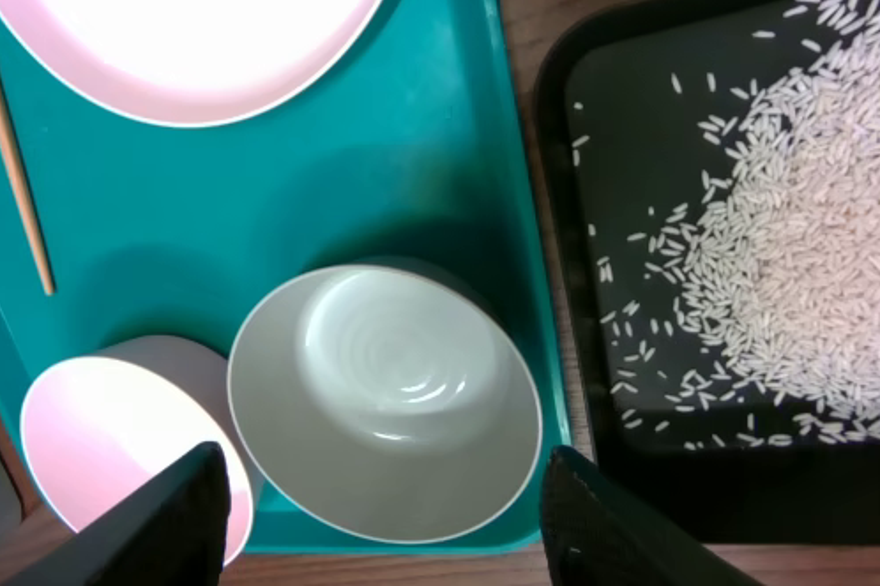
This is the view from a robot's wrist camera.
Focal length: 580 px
- shift to point the jaws at the black tray @ (x=813, y=491): Right 0.171 m / down 0.105 m.
- forward reach from the fingertips to the black tray @ (x=813, y=491): 0.098 m.
